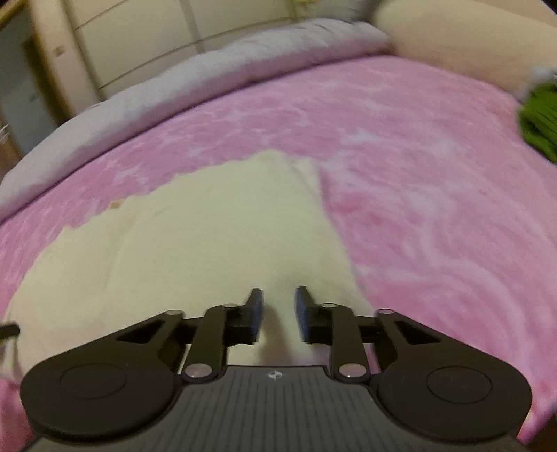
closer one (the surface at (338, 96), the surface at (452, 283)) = surface at (452, 283)
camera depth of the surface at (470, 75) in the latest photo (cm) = 48
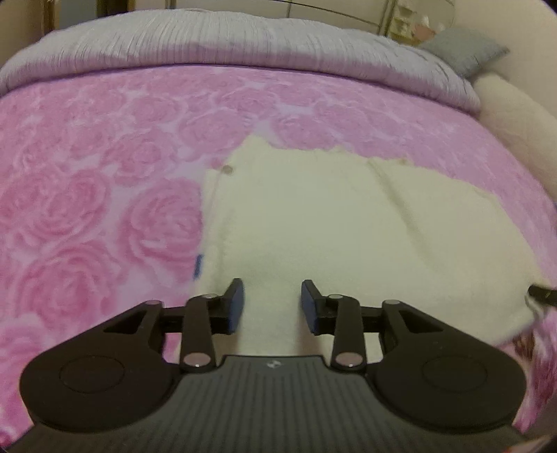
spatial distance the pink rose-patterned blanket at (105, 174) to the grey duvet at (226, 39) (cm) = 56
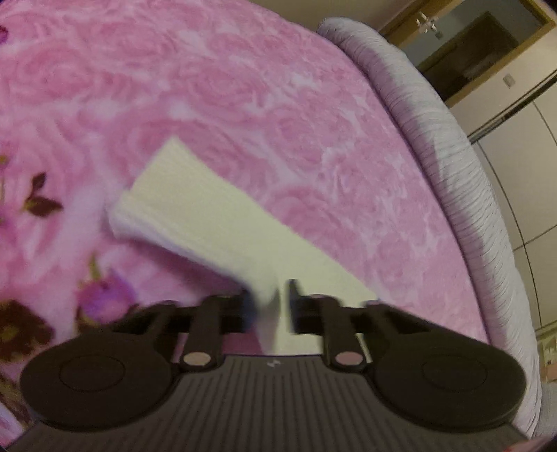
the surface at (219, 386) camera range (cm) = 5
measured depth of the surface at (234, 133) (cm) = 21
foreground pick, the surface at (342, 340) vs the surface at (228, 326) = surface at (342, 340)
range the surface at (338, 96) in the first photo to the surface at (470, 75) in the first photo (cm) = 45
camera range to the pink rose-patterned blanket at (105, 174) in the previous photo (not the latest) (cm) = 28
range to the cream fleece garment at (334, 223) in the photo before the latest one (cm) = 23
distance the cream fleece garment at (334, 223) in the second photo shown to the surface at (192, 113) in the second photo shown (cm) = 33
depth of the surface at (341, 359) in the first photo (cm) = 6
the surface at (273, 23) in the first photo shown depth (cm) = 156
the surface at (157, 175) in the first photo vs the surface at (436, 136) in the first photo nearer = surface at (436, 136) in the first photo
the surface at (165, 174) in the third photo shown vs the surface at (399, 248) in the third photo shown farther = surface at (399, 248) in the third photo shown
